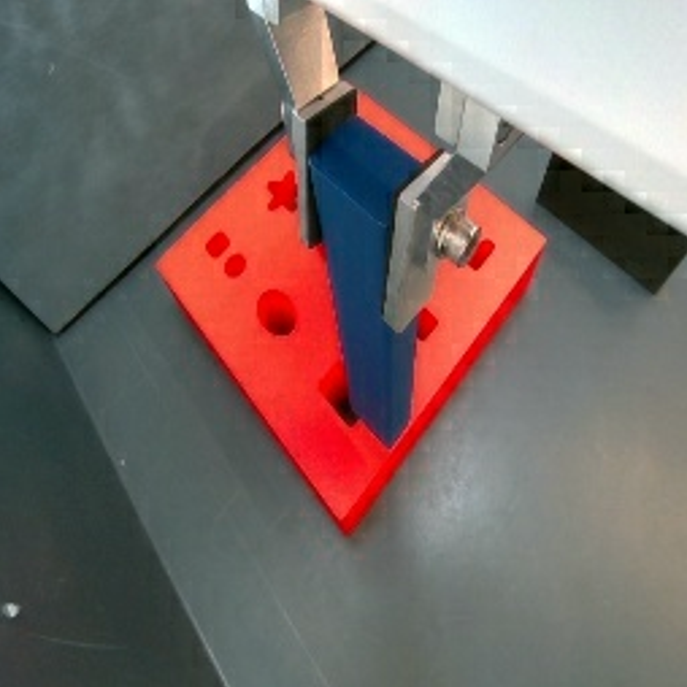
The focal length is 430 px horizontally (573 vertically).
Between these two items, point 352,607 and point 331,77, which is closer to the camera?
point 331,77

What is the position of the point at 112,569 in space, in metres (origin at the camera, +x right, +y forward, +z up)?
(-0.153, 0.274, -0.112)

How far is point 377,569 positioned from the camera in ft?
0.990

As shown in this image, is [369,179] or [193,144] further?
[193,144]

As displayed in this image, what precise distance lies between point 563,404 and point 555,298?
74 mm

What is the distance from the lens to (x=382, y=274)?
0.140 m

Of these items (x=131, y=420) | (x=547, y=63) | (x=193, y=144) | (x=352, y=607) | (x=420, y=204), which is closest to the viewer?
(x=547, y=63)

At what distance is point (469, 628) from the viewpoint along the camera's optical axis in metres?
0.284

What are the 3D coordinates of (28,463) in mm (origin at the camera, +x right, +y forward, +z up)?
(-209, 274, -60)

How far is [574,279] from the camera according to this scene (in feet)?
1.225

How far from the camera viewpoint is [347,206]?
0.133m

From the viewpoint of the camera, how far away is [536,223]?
399 millimetres

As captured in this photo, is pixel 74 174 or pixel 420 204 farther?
pixel 74 174

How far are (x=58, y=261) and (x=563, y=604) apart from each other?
46.4 centimetres

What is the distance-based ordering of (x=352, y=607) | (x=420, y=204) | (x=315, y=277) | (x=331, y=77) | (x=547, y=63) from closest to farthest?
(x=547, y=63), (x=420, y=204), (x=331, y=77), (x=352, y=607), (x=315, y=277)

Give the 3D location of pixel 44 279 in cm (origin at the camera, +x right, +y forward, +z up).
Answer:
(-27.4, 38.0, 4.4)

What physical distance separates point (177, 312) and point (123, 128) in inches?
5.55

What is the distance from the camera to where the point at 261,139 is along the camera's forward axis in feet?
1.496

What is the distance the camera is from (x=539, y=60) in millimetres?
67

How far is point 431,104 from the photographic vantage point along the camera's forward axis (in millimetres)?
468

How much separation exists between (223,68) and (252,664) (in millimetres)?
407

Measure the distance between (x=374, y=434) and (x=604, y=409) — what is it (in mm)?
195

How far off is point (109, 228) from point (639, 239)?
0.469m
